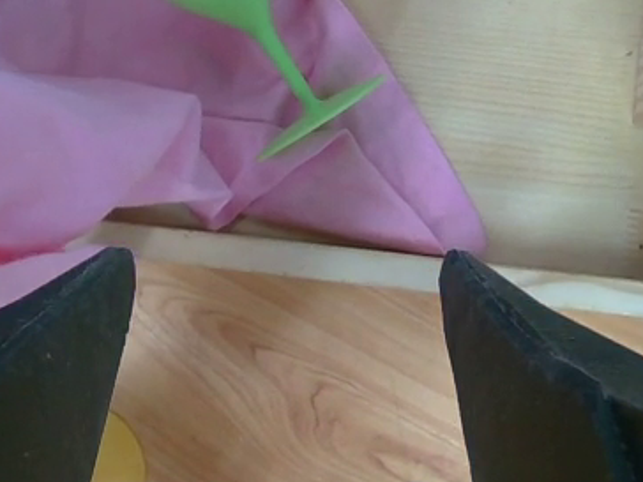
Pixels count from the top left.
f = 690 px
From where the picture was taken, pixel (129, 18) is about fifteen inches away.
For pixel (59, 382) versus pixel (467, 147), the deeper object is pixel (467, 147).
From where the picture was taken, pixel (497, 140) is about fourteen inches away.
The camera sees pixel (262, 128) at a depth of fourteen inches.
